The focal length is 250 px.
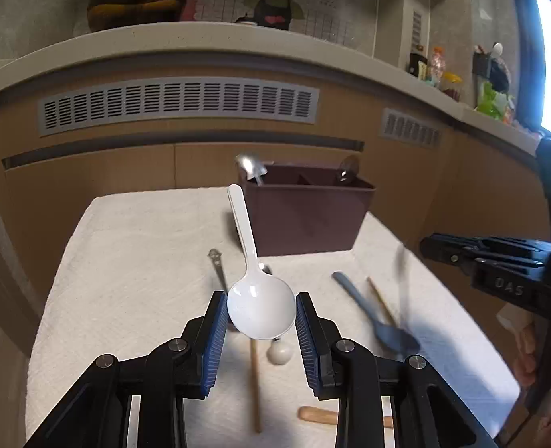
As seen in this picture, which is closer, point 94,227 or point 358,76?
point 94,227

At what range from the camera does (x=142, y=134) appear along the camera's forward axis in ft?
1.317

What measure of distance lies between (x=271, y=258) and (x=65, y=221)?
0.481m

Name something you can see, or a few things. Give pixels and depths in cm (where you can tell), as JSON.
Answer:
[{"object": "white spoon", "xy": [259, 307]}, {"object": "bench", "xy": [131, 266], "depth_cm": 26.9}, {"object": "brown caddy", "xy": [311, 218], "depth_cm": 31.6}]

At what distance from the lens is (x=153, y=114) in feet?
1.258

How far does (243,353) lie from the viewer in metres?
0.204

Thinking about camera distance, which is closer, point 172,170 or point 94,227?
point 94,227

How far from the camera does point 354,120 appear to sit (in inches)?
20.64

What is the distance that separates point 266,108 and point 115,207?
344 millimetres

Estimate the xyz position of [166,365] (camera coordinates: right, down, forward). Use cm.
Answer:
(-3.1, 4.0, 5.7)

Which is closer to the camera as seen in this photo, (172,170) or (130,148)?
(130,148)

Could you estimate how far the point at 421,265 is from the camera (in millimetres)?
362

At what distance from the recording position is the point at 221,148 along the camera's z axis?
18.42 inches

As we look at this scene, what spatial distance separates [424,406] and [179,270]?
0.944ft

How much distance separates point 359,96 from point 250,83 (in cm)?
25.7

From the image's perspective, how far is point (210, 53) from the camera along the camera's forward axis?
361mm

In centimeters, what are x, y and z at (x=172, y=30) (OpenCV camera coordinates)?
(-16.5, -32.9, 29.3)

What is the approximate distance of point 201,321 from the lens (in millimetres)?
84
